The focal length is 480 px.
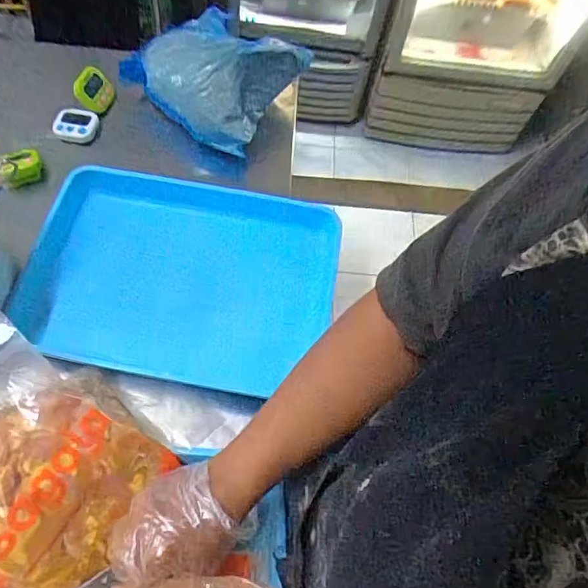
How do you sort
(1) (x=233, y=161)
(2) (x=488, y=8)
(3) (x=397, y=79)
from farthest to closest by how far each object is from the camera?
(3) (x=397, y=79), (2) (x=488, y=8), (1) (x=233, y=161)

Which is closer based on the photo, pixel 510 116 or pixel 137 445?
pixel 137 445

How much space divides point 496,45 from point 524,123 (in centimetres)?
31.4

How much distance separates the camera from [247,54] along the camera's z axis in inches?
29.96

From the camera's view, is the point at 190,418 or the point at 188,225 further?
the point at 188,225

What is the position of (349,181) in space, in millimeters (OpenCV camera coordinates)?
(202, -416, 1873)

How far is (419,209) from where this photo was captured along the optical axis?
1.927 m

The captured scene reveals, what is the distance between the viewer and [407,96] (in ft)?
6.145

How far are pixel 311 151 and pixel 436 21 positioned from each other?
1.854 ft

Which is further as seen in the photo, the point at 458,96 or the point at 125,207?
the point at 458,96

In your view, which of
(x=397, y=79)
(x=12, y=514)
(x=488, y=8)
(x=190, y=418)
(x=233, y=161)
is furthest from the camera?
(x=397, y=79)

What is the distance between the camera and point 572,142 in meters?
0.274

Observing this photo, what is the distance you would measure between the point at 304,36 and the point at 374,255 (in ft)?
2.821

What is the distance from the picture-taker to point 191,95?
0.764 meters

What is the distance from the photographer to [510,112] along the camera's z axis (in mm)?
1879

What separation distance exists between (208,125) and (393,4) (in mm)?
1238

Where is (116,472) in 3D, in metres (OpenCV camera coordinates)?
(-0.185, 0.187, 0.473)

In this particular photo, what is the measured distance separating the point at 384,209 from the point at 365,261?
22.1cm

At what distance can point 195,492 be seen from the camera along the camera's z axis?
16.00 inches

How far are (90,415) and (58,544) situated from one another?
12.5 centimetres

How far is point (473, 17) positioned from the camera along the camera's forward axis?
1631 mm

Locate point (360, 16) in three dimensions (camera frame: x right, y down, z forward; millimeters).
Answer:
(211, -907, 1689)

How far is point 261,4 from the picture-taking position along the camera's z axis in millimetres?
1710
